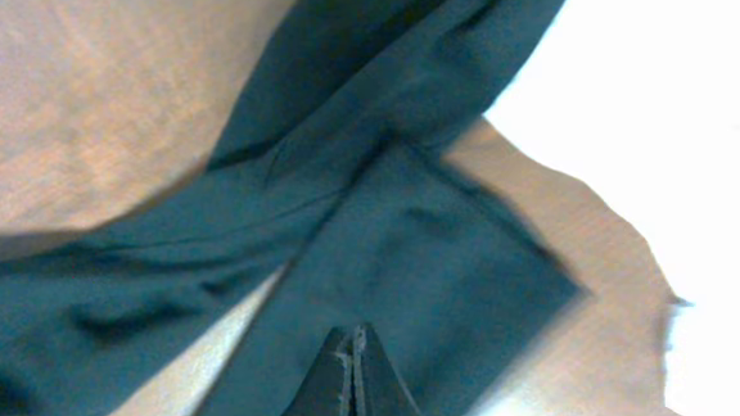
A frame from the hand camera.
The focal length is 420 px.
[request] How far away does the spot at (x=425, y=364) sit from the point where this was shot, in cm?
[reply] 21.1 cm
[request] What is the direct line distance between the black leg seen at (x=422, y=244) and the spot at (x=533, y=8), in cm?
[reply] 12.9 cm
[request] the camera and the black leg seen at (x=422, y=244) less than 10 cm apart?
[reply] no
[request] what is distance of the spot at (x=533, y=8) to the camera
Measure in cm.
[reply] 20.6 cm
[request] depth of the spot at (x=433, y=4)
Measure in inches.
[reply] 8.2 in
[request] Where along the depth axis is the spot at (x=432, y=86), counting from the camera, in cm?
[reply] 20.9 cm
